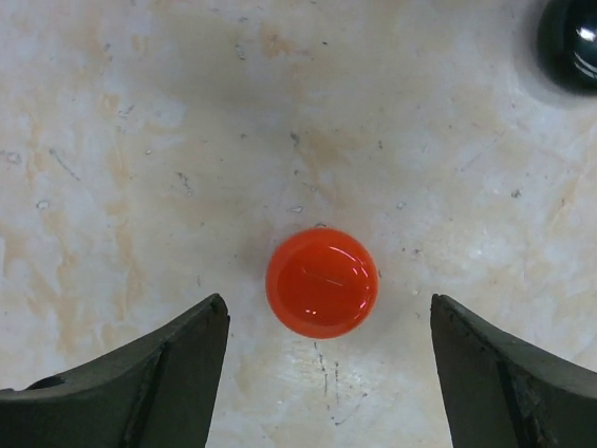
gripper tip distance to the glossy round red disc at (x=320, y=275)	2.5 cm.
